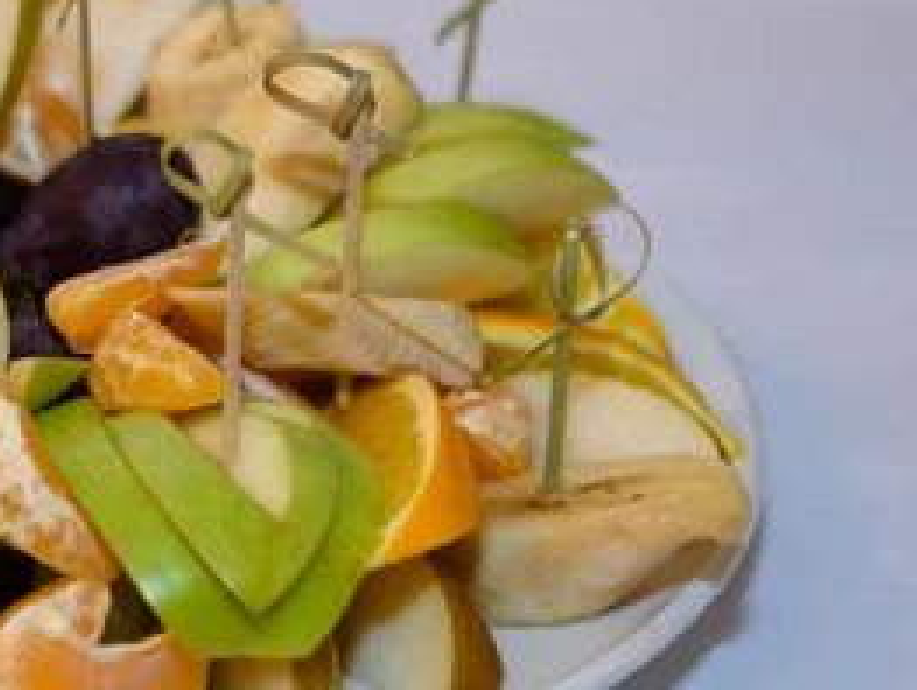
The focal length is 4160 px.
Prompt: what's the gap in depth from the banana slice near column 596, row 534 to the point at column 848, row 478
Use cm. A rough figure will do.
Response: 12 centimeters.

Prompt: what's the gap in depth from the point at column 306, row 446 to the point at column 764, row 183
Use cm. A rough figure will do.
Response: 28 centimeters.

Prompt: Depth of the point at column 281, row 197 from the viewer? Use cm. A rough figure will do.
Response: 77 centimeters.

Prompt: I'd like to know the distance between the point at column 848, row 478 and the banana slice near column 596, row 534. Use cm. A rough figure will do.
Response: 14 centimeters.

